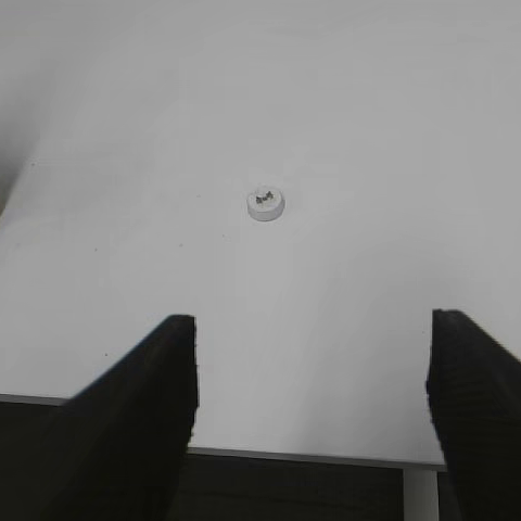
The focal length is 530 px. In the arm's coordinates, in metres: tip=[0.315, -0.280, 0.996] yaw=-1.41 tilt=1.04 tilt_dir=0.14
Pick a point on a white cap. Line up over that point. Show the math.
White cap: pixel (266, 201)
Where the gripper would land: (297, 513)
Error right in the picture ≈ -0.025 m
Error up in the picture ≈ 0.219 m
Picture right, in the arm's axes = (cos(yaw), sin(yaw)) = (cos(-1.41), sin(-1.41)) = (0.160, -0.987)
Picture up, in the arm's axes = (-sin(yaw), cos(yaw)) = (0.987, 0.160)
Move = error right · picture right + error up · picture up = -0.025 · (0.160, -0.987) + 0.219 · (0.987, 0.160) = (0.212, 0.060) m
New position = tip + move = (0.315, -0.280) + (0.212, 0.060) = (0.527, -0.220) m
Distance to move = √(0.212² + 0.060²) = 0.220 m
Lined up to begin with (within 0.02 m)? 0.220 ≥ 0.02, so no
